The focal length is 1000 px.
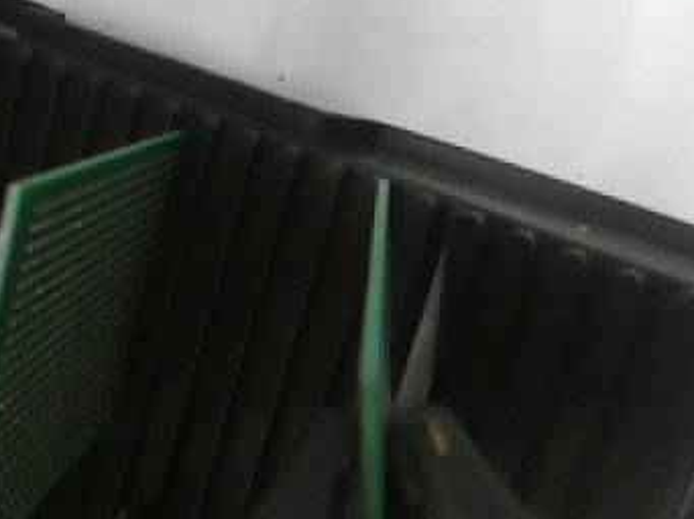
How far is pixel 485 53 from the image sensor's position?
20.4 cm

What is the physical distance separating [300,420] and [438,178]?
2.21 inches

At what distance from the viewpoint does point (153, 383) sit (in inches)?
7.78

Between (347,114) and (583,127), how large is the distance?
0.051 metres

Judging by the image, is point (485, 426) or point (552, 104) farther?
point (552, 104)

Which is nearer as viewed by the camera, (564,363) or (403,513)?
(403,513)

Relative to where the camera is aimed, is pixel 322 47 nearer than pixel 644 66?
No

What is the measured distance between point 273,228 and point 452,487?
9.3 centimetres

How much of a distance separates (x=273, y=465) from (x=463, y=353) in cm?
4.4

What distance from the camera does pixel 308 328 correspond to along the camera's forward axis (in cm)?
18.3

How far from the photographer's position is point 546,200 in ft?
0.644

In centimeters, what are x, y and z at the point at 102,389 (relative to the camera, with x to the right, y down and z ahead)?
(-4.6, 2.4, 18.9)

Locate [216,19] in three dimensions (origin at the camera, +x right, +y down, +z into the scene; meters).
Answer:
(-0.030, -0.055, 0.229)

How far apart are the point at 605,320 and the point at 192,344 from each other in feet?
0.260

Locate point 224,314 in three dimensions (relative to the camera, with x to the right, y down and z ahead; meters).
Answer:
(-0.023, 0.010, 0.190)

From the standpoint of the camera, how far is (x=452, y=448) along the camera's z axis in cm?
10.9

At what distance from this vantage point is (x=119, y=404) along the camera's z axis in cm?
20.1

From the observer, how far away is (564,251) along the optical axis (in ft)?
0.534

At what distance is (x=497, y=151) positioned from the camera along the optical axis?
0.203m

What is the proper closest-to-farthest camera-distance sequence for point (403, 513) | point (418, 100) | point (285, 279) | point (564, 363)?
point (403, 513) → point (564, 363) → point (285, 279) → point (418, 100)

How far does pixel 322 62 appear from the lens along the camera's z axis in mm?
219

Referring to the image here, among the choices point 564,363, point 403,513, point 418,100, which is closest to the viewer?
point 403,513

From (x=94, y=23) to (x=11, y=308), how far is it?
13.1cm
